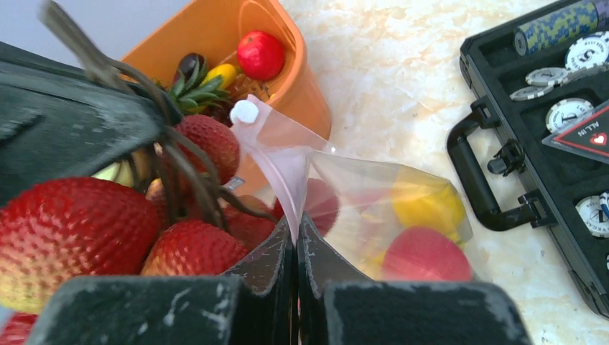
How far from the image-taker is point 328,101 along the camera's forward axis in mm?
508

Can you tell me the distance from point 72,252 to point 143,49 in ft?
1.637

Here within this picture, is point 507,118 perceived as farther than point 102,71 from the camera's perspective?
Yes

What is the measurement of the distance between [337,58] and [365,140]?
0.172 metres

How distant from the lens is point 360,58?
51.4cm

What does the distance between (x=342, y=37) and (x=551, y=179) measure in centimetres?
39.1

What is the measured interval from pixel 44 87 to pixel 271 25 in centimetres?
46.5

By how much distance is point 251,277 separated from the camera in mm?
76

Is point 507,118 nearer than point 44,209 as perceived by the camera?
No

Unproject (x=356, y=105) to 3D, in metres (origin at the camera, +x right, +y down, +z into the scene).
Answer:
(0.080, -0.108, 0.483)

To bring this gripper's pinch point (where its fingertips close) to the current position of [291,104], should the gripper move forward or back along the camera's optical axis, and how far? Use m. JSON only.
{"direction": "forward", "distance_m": 0.203}

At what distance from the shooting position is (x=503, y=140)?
0.352m

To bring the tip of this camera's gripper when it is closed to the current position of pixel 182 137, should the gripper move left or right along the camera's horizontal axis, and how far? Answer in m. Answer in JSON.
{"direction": "left", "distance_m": 0.041}

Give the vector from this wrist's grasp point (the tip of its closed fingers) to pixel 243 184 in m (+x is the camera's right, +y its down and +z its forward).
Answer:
(-0.081, -0.007, 0.287)

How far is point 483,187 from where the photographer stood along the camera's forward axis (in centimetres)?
34.7

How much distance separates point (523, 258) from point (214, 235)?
35.4cm

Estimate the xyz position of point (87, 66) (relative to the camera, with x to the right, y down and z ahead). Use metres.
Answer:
(-0.068, -0.034, 0.095)

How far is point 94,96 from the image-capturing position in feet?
0.303

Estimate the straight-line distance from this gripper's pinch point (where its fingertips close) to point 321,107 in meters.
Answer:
0.297

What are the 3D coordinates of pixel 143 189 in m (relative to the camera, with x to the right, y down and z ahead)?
(-0.064, 0.006, 0.123)

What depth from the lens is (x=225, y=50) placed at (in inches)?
21.44

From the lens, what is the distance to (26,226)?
3.34 inches

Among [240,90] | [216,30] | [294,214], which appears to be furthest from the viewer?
[240,90]

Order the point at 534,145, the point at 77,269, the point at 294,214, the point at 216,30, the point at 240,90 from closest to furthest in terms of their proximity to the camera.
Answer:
the point at 77,269 → the point at 294,214 → the point at 534,145 → the point at 216,30 → the point at 240,90

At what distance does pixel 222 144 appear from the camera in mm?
139

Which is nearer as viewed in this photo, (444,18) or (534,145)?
(534,145)
